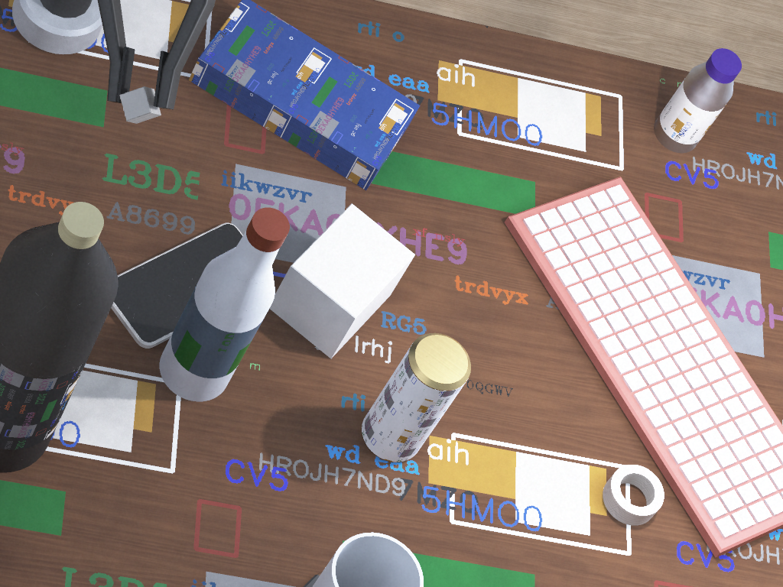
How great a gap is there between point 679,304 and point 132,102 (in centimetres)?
68.1

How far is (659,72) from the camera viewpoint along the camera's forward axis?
2.665 meters

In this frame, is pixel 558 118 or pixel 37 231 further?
pixel 558 118

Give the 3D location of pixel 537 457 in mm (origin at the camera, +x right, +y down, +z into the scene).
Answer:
(124, 140, 2395)

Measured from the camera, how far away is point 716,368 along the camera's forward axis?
2.483 meters

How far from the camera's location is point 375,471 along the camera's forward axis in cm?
233.6

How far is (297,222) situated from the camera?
244.2cm

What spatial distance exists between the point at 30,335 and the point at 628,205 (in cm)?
69.9

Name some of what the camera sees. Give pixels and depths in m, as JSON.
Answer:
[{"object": "keyboard", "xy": [661, 359], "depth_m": 2.473}, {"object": "can", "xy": [416, 397], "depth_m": 2.256}]

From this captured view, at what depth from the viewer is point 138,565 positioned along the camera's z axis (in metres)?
2.222

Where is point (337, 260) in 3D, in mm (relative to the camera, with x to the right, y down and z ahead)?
(-45, -28, 2348)

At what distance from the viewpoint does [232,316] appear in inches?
86.77

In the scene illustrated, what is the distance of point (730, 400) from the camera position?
2.470 meters

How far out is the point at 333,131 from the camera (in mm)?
2460

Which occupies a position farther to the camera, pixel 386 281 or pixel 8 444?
pixel 386 281

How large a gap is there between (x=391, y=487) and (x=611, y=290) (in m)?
0.301

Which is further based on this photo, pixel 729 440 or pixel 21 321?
pixel 729 440

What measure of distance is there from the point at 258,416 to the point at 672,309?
411 millimetres
